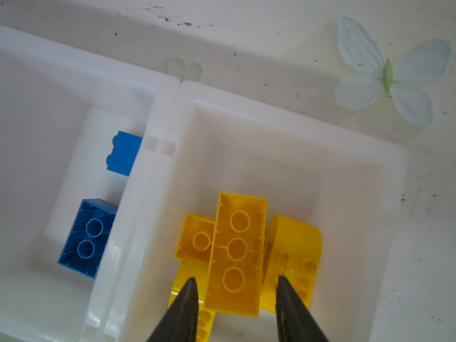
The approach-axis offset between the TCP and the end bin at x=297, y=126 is 3.9 cm.
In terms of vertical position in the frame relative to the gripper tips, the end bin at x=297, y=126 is further up.
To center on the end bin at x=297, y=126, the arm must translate right.
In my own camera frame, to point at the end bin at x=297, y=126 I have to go up.
